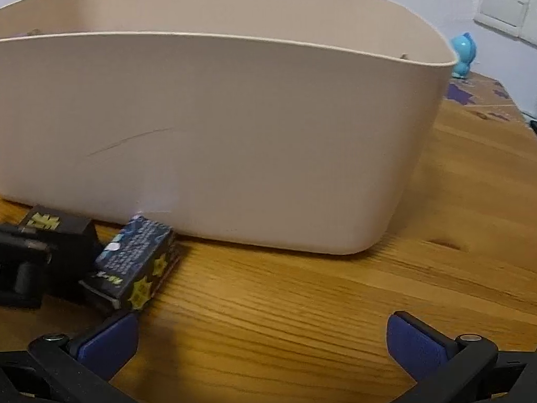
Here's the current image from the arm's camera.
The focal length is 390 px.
width across the dark blue patterned box (inches): 1.3
farther one between the beige plastic bin and the dark blue patterned box: dark blue patterned box
